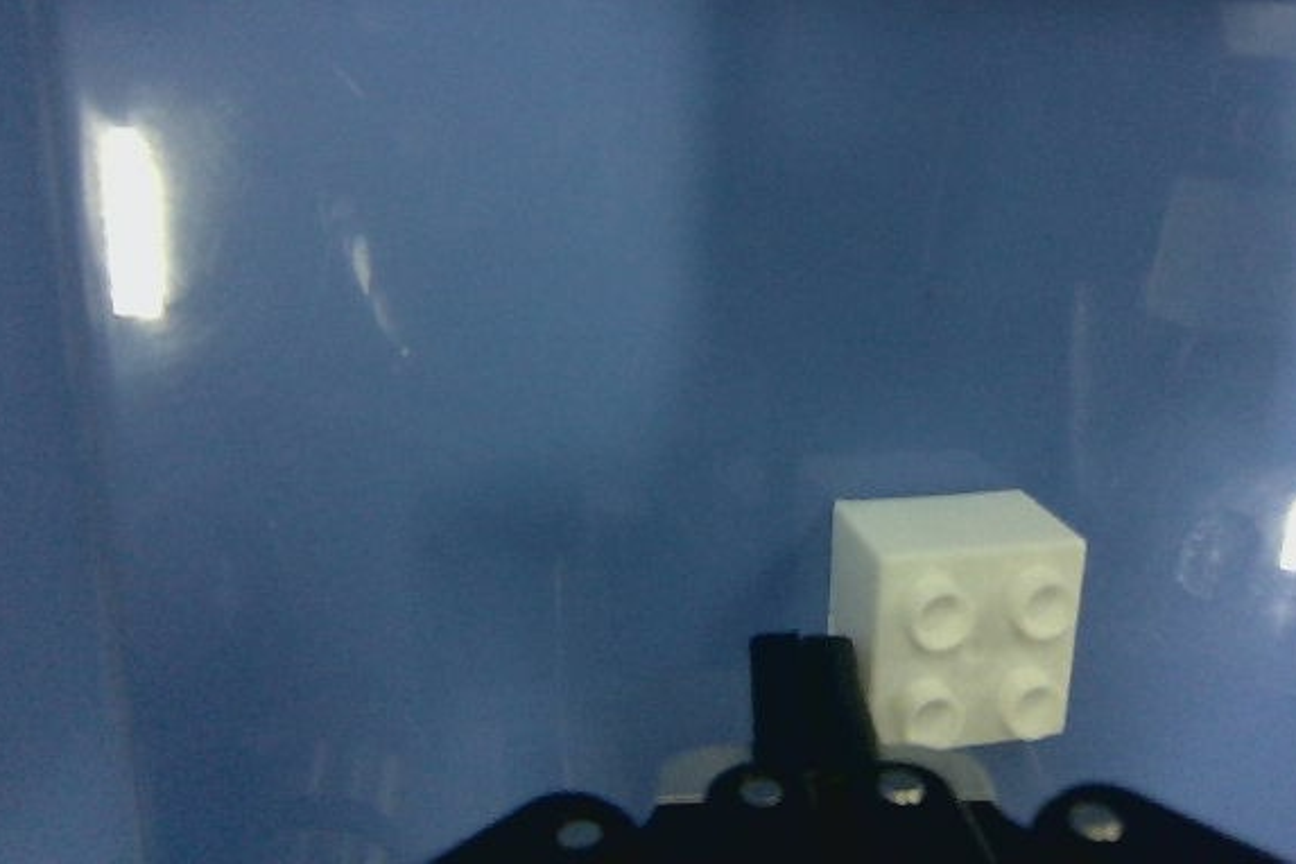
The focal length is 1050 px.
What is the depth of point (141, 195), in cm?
13.1
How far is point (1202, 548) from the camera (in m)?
0.181
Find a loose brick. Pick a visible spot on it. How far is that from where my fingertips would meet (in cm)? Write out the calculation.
Where the fingertips would meet: pixel (799, 701), depth ≈ 16.0 cm
Loose brick: pixel (962, 623), depth ≈ 14.6 cm
Ahead = object depth - fingertip depth = 14.6 - 16.0 = -1.4 cm
Right of the fingertips ≈ 2.2 cm
Down from the fingertips ≈ -1.6 cm
Total distance = sqrt(ahead^2 + right^2 + down^2) = sqrt((-1.4)^2 + 2.2^2 + (-1.6)^2) = 3.1 cm
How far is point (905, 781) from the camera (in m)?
0.114
